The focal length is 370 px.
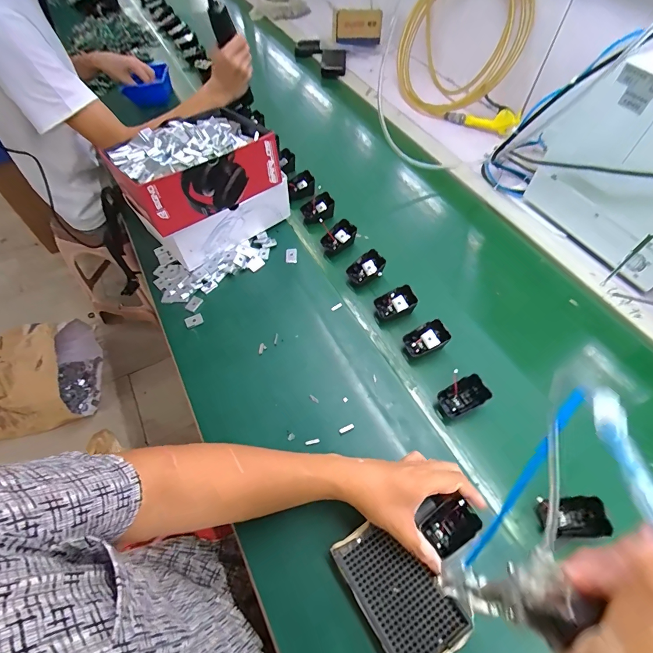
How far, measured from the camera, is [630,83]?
54.3 centimetres

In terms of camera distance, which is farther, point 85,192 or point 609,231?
point 85,192

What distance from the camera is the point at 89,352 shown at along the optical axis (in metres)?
1.350

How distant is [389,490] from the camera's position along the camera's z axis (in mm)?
413

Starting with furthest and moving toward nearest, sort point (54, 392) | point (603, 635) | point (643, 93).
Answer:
point (54, 392) → point (643, 93) → point (603, 635)

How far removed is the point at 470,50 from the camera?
1041 millimetres

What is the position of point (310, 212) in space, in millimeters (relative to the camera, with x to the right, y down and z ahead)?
(-33, -236, 758)

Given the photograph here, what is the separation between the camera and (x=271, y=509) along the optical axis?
419 millimetres

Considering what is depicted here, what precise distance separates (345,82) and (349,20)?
0.214 metres

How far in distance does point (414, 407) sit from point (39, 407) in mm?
1205

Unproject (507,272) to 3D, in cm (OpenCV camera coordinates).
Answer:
(36.7, -10.9, 74.6)

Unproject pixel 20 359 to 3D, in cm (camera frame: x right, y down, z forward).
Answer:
(-97.4, 10.6, 116.6)

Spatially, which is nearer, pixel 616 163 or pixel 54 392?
pixel 616 163

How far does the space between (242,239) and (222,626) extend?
582 mm

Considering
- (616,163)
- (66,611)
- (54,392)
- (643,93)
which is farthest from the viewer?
(54,392)

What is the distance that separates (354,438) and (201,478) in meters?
0.213

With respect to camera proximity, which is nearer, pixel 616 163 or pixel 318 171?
pixel 616 163

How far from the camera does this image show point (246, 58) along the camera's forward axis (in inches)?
30.30

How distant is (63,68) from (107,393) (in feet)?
3.269

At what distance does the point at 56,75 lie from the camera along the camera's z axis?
2.157 feet

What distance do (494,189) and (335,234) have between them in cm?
37.6

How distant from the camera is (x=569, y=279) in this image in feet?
2.226

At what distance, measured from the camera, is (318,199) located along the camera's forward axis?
768 mm
